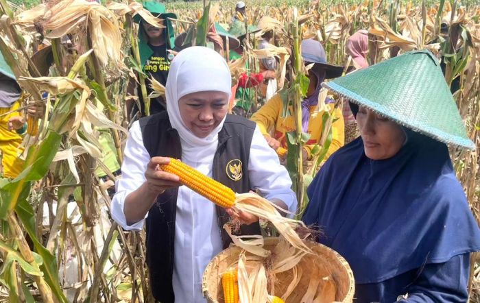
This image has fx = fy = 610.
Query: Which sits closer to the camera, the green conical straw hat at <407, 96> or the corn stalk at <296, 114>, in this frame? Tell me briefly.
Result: Going with the green conical straw hat.
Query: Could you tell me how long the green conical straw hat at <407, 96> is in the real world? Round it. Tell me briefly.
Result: around 0.4 meters
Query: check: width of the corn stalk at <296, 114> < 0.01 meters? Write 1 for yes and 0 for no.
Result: 0
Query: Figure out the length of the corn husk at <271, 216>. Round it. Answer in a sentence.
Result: It's about 0.3 meters long.
